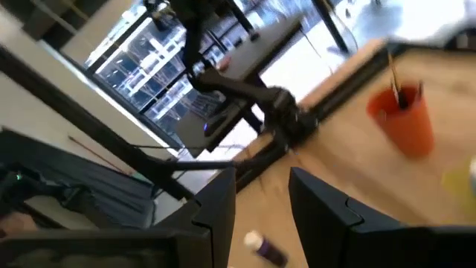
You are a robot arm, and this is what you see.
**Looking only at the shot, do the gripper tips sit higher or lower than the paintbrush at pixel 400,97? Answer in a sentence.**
In the shot, the gripper tips appear lower than the paintbrush at pixel 400,97.

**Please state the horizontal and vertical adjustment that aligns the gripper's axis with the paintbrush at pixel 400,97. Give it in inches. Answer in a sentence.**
Move the gripper 10.3 inches right and 1.3 inches down.

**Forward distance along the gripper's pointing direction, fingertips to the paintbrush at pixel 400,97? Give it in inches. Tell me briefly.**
About 12.3 inches along the axis.

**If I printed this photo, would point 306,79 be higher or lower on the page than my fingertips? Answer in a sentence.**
Point 306,79 is higher in the photo.

